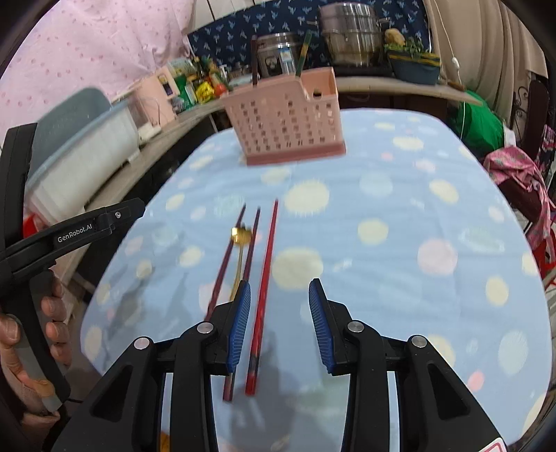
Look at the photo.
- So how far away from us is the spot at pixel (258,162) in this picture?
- 38.4 cm
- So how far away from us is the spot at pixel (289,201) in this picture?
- 29.3 cm
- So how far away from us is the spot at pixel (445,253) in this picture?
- 17.8 cm
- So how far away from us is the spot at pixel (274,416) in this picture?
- 13.0 cm
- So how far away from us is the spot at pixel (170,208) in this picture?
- 37.3 cm
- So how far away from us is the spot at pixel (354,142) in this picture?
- 36.2 cm
